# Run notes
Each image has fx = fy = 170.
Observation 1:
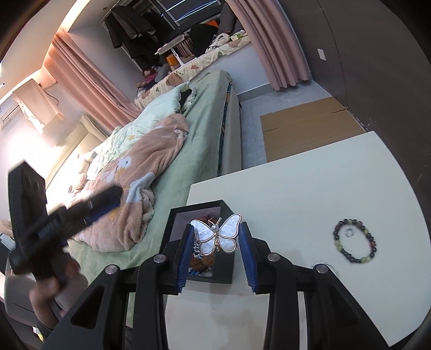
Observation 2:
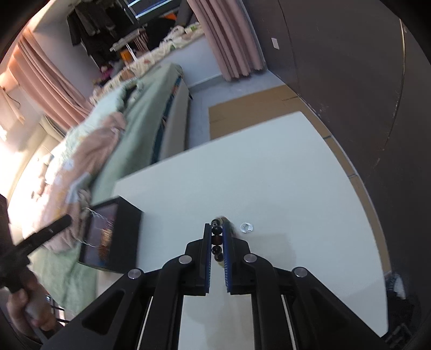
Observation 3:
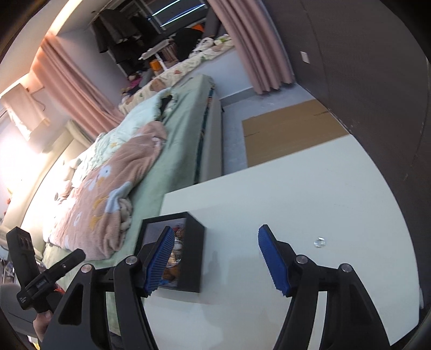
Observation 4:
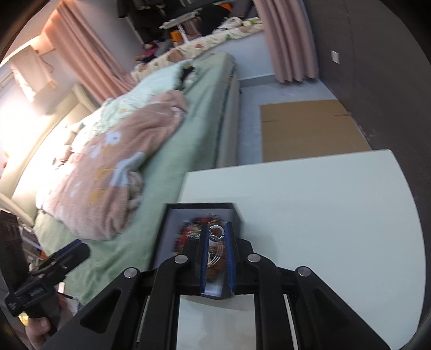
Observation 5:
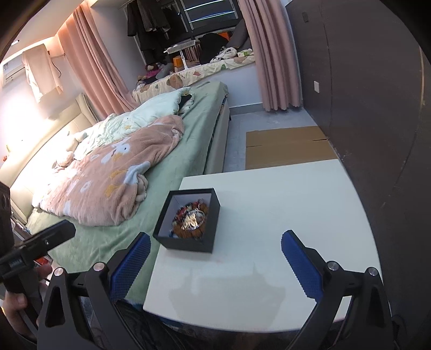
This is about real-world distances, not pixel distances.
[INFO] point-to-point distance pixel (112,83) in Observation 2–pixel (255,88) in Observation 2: 152.9 centimeters
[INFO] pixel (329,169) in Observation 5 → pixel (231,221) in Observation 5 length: 27.7 centimeters
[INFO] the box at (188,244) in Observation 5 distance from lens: 28.4 centimeters
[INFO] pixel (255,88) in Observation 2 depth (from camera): 122.7 centimeters
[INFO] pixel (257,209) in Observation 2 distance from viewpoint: 19.9 centimeters
